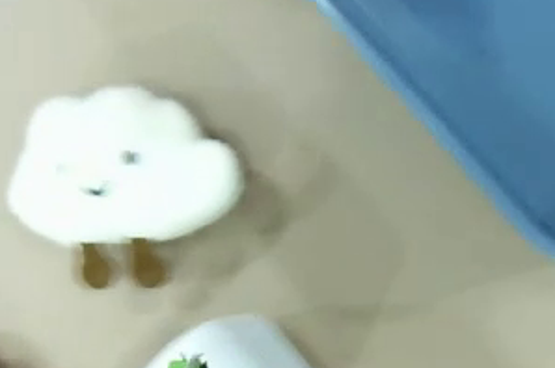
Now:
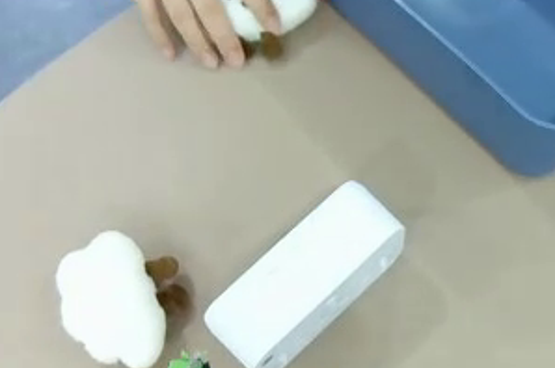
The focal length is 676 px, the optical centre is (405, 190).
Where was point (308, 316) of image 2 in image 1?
out of view
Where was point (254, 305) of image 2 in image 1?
out of view
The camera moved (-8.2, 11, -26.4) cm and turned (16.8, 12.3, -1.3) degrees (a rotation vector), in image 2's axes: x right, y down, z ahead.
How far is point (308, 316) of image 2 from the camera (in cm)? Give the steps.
Match in image 1: out of view, so can't triangulate
Estimated depth ≈ 40.5 cm
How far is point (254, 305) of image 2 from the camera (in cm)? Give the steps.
Match in image 1: out of view, so can't triangulate
Estimated depth ≈ 39.9 cm
